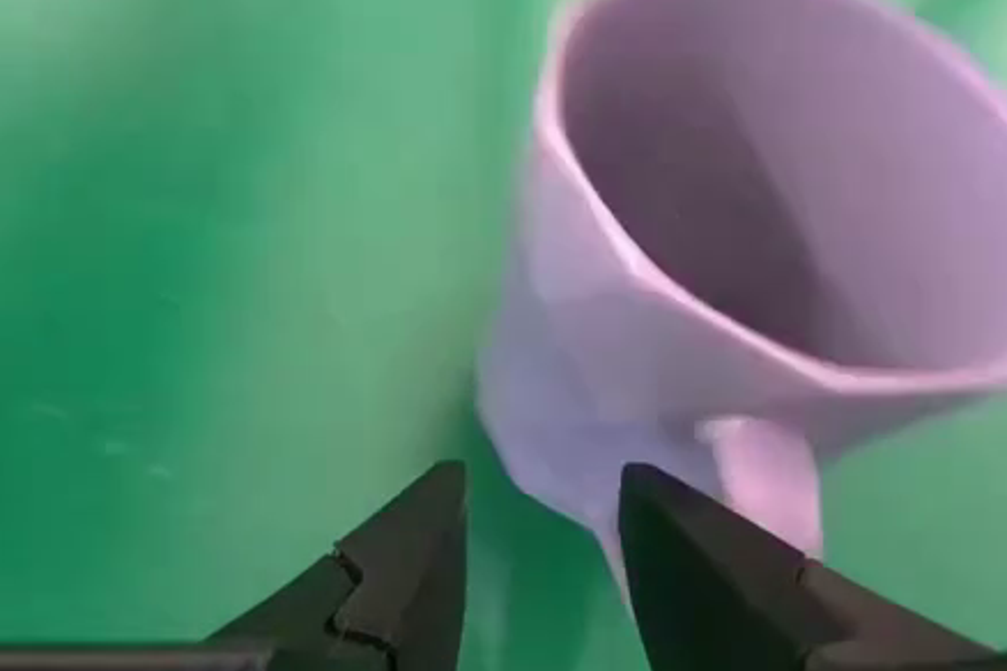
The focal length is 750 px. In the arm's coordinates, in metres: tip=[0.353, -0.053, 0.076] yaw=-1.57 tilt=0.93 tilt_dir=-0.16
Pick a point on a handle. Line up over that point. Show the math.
Handle: pixel (762, 451)
Where the gripper would land: (451, 624)
Gap right in the image ≈ 0.028 m
Gap up in the image ≈ 0.003 m
Image right, in the arm's axes = (cos(yaw), sin(yaw)) = (cos(-1.57), sin(-1.57)) = (0.001, -1.000)
Image up, in the arm's axes = (-sin(yaw), cos(yaw)) = (1.000, 0.001)
Move = gap right * image right + gap up * image up = 0.028 * (0.001, -1.000) + 0.003 * (1.000, 0.001) = (0.003, -0.028) m
Target = tip + move = (0.353, -0.053) + (0.003, -0.028) = (0.356, -0.081) m
Length of the move = sqrt(0.003^2 + (-0.028)^2) = 0.028 m
Lined up before moving (within 0.02 m)? 0.028 >= 0.02, so no
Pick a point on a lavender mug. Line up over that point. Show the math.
Lavender mug: pixel (798, 272)
Where the gripper would land: (451, 624)
Gap right in the image ≈ 0.067 m
Gap up in the image ≈ 0.066 m
Image right, in the arm's axes = (cos(yaw), sin(yaw)) = (cos(-1.57), sin(-1.57)) = (0.001, -1.000)
Image up, in the arm's axes = (-sin(yaw), cos(yaw)) = (1.000, 0.001)
Move = gap right * image right + gap up * image up = 0.067 * (0.001, -1.000) + 0.066 * (1.000, 0.001) = (0.066, -0.067) m
Target = tip + move = (0.353, -0.053) + (0.066, -0.067) = (0.419, -0.120) m
Length of the move = sqrt(0.066^2 + (-0.067)^2) = 0.094 m
Lined up before moving (within 0.02 m)? 0.094 >= 0.02, so no
